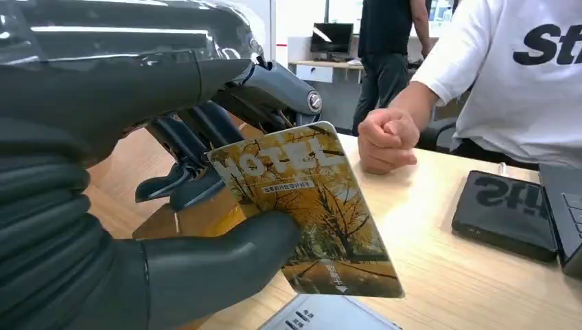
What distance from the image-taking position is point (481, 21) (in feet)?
1.669

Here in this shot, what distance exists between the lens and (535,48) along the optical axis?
48.5cm

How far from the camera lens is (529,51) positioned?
491 millimetres

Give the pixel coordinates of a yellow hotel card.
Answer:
(311, 207)

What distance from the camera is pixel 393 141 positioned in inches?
14.72

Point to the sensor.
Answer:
(322, 318)

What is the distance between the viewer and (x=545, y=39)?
0.475m

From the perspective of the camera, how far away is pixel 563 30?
46.1cm

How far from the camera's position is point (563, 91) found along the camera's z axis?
0.488m
